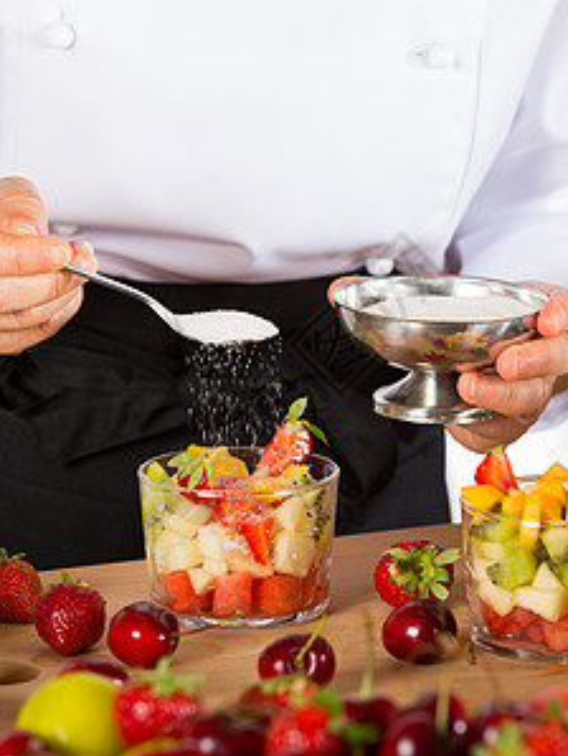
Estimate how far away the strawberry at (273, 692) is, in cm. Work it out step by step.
Edges: (240, 703), (318, 685)
Real span: about 2.8 cm
Apparent span = sqrt((318 - 240)^2 + (703 - 685)^2) = 80 px
Focal length: about 2500 px
Depth = focal length * real span / apparent span = 2500 * 2.8 / 80 = 87.5 cm
